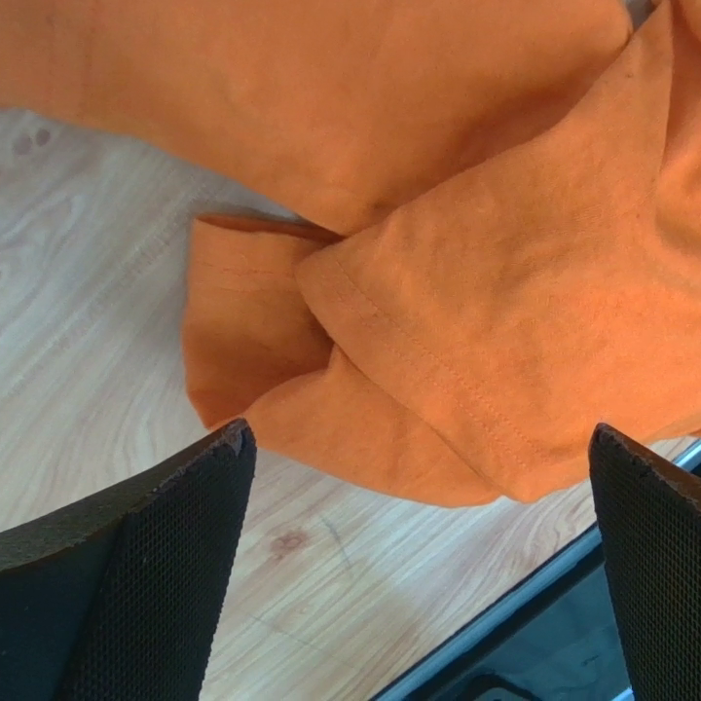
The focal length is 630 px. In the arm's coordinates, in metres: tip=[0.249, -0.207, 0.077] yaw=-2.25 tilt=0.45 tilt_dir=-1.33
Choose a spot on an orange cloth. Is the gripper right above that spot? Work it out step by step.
Orange cloth: at (628, 256)
Going straight down, the gripper lands at: (377, 347)
Gap right in the image ≈ 0.064 m
Gap up in the image ≈ 0.031 m
Image right, in the arm's axes = (cos(yaw), sin(yaw)) = (cos(-2.25), sin(-2.25)) = (-0.628, -0.778)
Image up, in the arm's axes = (-sin(yaw), cos(yaw)) = (0.778, -0.628)
Move = gap right × image right + gap up × image up = 0.064 × (-0.628, -0.778) + 0.031 × (0.778, -0.628) = (-0.016, -0.069) m
New position = tip + move = (0.249, -0.207) + (-0.016, -0.069) = (0.233, -0.276) m
Length of the move = √((-0.016)² + (-0.069)²) = 0.071 m
Lined up (within 0.02 m)? 0.071 ≥ 0.02, so no
